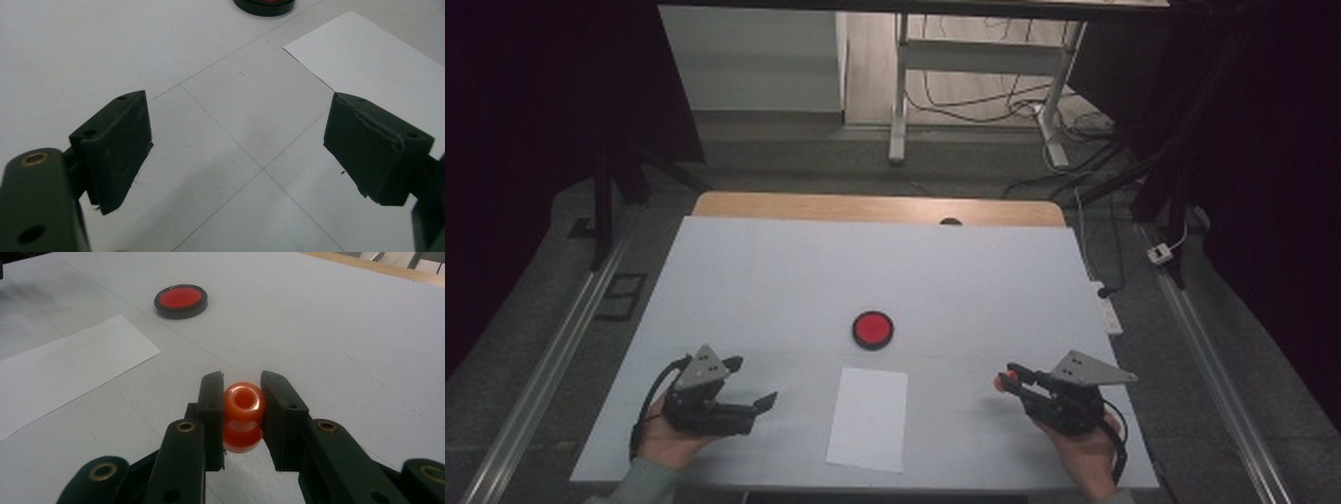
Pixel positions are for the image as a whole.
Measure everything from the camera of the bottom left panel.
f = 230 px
Give me the range from the camera to the orange bead at 242,403. Answer in a sentence.
The orange bead at 242,403 lies at roughly 0.096 m from the camera.
What's the distance to point 338,340 from the camera position? Answer in a sentence.
Relative to the camera, point 338,340 sits at a depth of 0.238 m.
distance from the orange bead at 242,403 to point 344,294? Answer in a sentence.
The distance separating the orange bead at 242,403 and point 344,294 is roughly 0.284 m.
How far off is point 36,394 from whoever took this picture? Answer in a sentence.
The z-distance from the camera to point 36,394 is 0.208 m.
Tell me the distance from the viewpoint to point 314,490. Answer in a sentence.
The photo places point 314,490 at a depth of 0.066 m.
